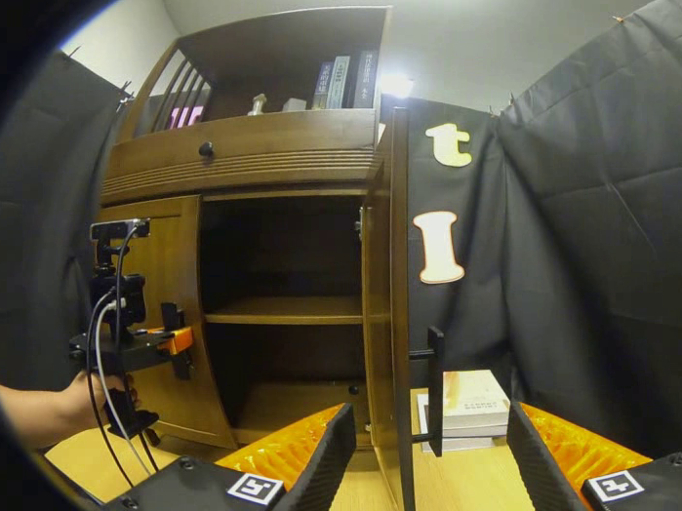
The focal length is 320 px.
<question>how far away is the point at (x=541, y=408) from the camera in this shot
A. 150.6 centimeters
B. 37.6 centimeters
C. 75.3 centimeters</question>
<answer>C. 75.3 centimeters</answer>
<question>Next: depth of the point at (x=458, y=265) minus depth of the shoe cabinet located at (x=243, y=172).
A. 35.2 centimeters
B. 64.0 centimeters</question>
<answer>B. 64.0 centimeters</answer>
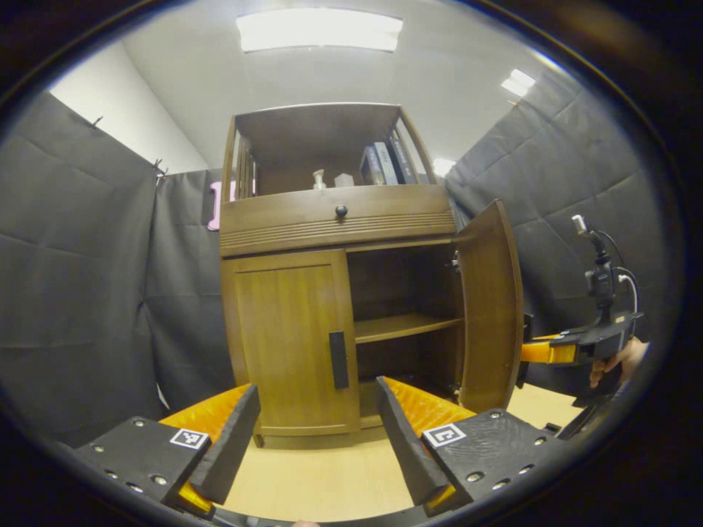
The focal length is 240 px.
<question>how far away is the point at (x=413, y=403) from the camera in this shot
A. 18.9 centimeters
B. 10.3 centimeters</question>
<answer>B. 10.3 centimeters</answer>
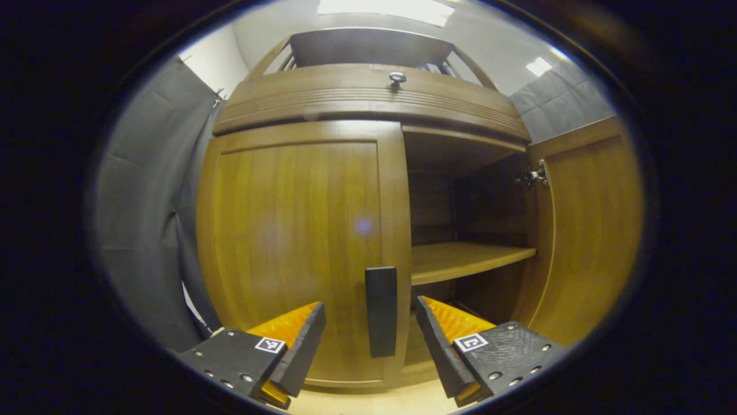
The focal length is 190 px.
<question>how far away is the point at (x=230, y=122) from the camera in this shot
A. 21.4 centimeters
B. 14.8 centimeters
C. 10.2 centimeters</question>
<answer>A. 21.4 centimeters</answer>
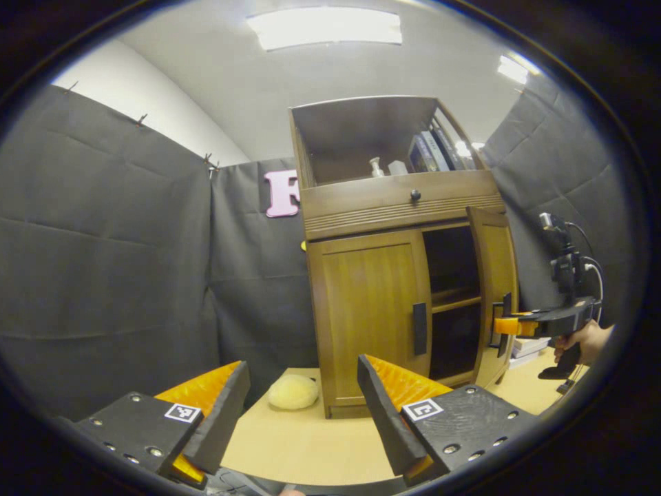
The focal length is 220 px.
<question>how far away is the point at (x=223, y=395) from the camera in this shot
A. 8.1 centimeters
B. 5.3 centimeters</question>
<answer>A. 8.1 centimeters</answer>
